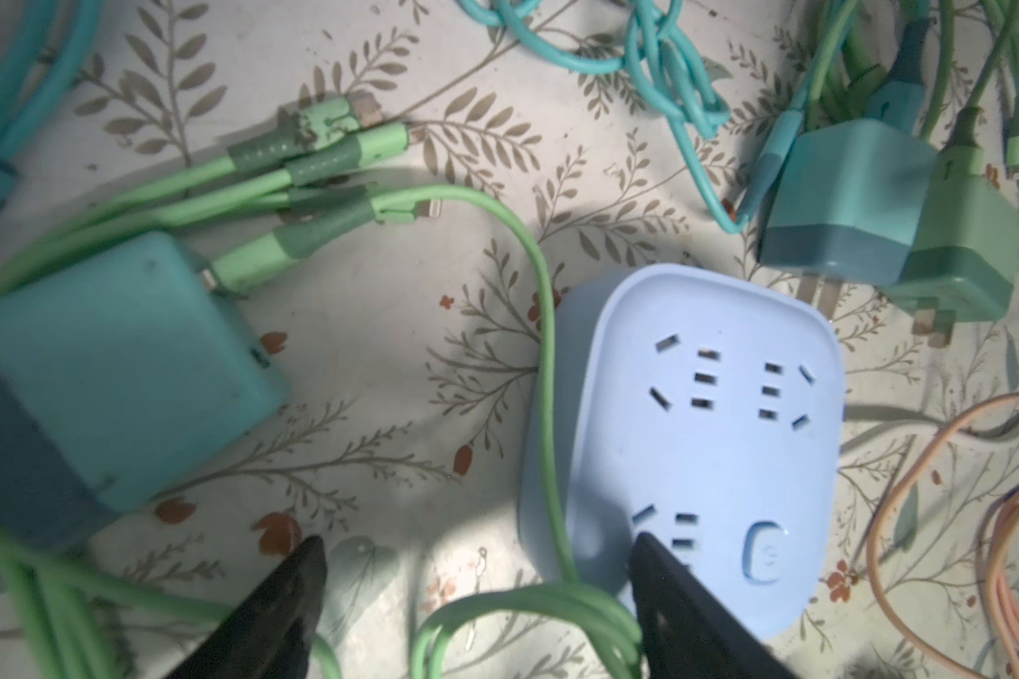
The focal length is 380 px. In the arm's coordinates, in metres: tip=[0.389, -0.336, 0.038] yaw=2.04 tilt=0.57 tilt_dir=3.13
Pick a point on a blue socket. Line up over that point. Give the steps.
Blue socket: pixel (697, 440)
Where the gripper would land: (451, 522)
Gap right in the picture: about 0.061 m
Gap up in the picture: about 0.025 m
Picture right, in the arm's axes = (cos(yaw), sin(yaw)) = (cos(2.04), sin(2.04)) = (-0.452, 0.892)
Picture up, in the arm's axes = (-sin(yaw), cos(yaw)) = (-0.892, -0.452)
Move = gap right * picture right + gap up * picture up = 0.061 * (-0.452, 0.892) + 0.025 * (-0.892, -0.452) = (-0.050, 0.043) m
Target = tip + move = (0.389, -0.336) + (-0.050, 0.043) = (0.339, -0.293) m
Distance to move = sqrt((-0.050)^2 + 0.043^2) = 0.066 m
Lined up to begin with (within 0.02 m)? 0.066 >= 0.02, so no
